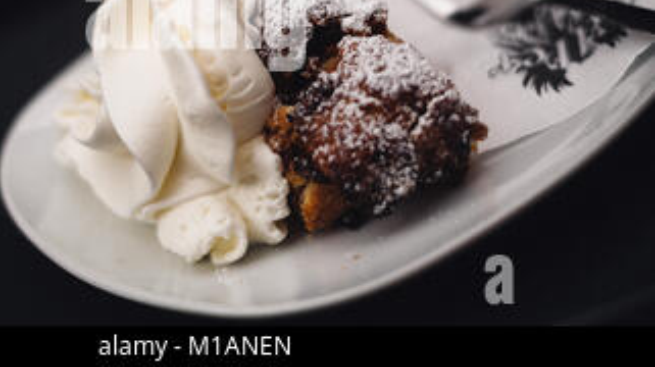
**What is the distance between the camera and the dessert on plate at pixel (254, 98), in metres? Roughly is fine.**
0.40 m.

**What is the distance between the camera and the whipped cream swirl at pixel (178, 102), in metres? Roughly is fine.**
0.40 m.

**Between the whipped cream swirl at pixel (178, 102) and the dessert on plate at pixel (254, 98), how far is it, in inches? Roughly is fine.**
1 in.

